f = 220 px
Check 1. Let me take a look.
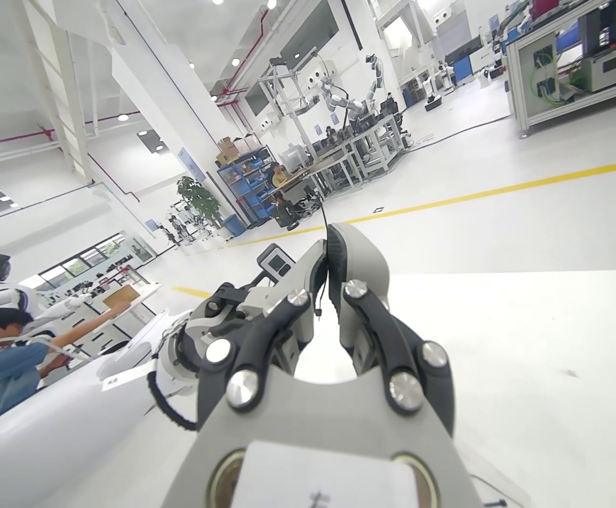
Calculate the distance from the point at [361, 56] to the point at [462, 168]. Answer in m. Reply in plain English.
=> Taking depth into account, the point at [361, 56] and the point at [462, 168] are 4.64 m apart.
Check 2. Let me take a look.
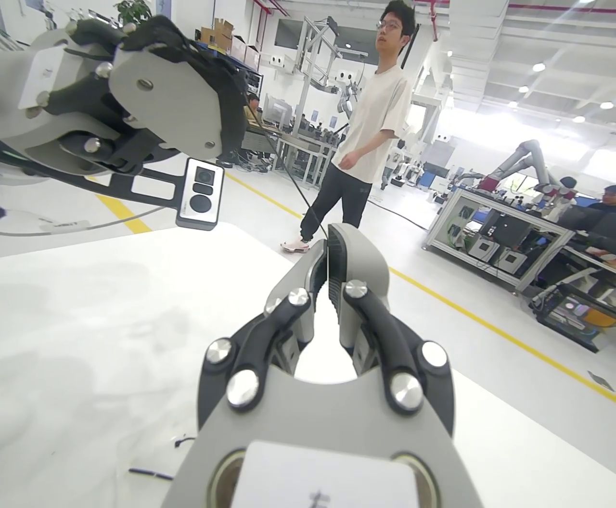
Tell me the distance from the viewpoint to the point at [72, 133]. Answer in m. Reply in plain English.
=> The camera depth at the point at [72, 133] is 0.11 m.
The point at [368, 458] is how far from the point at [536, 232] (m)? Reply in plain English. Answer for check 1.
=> The point at [536, 232] and the point at [368, 458] are 1.80 m apart.
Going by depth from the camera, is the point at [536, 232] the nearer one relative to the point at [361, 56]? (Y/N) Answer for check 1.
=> Y
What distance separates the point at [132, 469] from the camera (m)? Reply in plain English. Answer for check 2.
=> The point at [132, 469] lies at roughly 0.19 m from the camera.
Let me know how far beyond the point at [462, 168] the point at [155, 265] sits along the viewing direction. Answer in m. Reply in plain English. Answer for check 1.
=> Along the optical axis, the point at [155, 265] lies beyond the point at [462, 168] by 3.32 m.
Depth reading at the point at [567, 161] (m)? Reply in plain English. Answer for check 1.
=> The distance between the camera and the point at [567, 161] comes out to 1.67 m.
